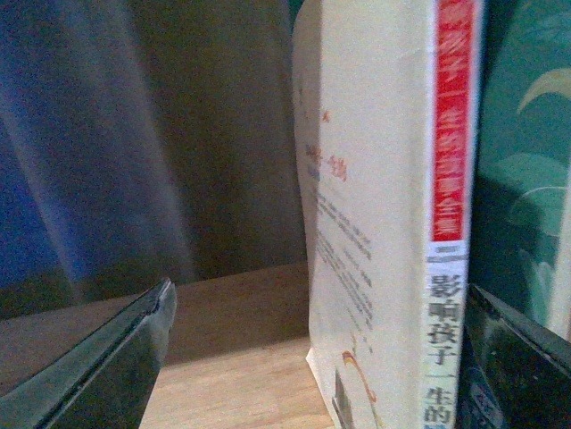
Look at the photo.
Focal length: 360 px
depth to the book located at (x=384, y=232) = 9.4 cm.
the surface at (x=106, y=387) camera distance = 7.0 cm.
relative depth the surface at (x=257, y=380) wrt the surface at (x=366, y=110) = 15.5 cm.
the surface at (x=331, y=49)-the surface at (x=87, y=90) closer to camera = The surface at (x=331, y=49).
